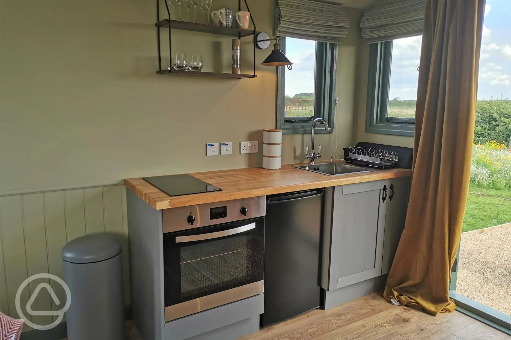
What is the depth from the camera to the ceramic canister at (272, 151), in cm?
277.0
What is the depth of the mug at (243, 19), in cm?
251.2
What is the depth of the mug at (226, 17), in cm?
243.8
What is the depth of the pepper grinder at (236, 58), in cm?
257.4
